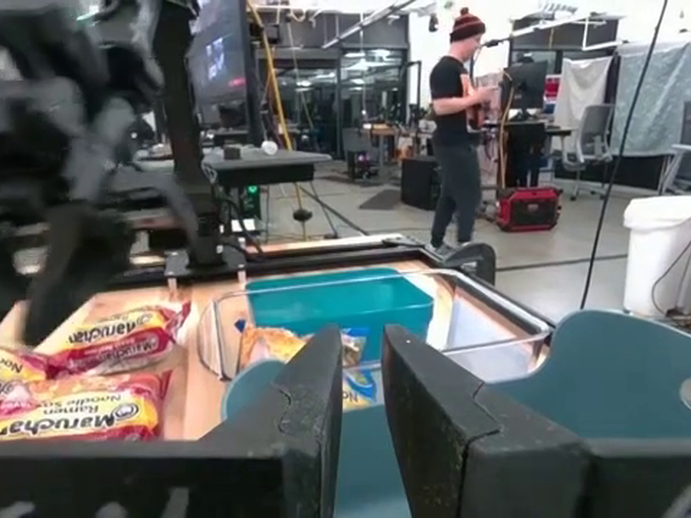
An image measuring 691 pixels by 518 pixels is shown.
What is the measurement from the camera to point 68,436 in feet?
1.032

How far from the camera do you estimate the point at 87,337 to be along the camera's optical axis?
0.456 meters

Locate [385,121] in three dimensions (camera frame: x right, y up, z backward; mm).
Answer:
(437, 1539, -5259)

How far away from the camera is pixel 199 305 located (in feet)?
2.149

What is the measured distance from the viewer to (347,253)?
817 millimetres

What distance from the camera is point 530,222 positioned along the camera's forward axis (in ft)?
12.667

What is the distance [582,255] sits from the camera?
3234mm

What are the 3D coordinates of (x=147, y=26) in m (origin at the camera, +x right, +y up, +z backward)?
(-0.194, 0.228, -0.446)

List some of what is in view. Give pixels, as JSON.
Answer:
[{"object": "person", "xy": [455, 130]}]

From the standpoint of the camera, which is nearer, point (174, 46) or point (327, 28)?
point (174, 46)

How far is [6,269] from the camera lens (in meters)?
0.275

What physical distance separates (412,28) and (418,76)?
0.527 m

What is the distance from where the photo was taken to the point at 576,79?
4015mm

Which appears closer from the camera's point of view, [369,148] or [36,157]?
[36,157]

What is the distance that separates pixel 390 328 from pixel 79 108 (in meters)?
0.288

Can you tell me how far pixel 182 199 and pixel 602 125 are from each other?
172.06 inches

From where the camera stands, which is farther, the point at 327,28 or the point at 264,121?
the point at 327,28

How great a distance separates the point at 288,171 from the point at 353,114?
14.200ft
